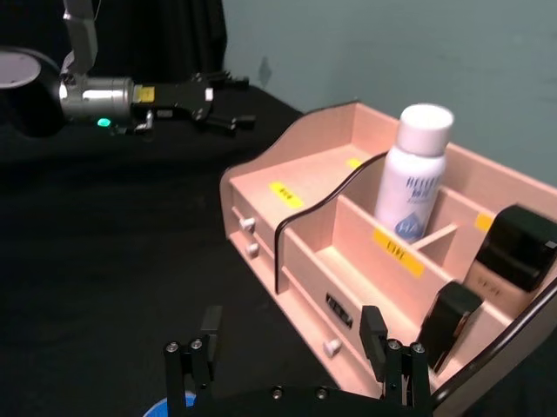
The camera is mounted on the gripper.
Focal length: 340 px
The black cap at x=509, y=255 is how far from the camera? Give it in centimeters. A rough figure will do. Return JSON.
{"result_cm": 22}
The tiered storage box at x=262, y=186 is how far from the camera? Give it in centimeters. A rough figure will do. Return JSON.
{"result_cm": 36}
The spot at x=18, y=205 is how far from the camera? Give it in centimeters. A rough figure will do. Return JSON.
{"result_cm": 48}
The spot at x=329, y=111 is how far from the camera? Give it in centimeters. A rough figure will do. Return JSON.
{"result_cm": 40}
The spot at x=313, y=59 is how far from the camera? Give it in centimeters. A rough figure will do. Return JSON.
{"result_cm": 68}
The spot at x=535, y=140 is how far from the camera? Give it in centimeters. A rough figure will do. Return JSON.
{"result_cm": 38}
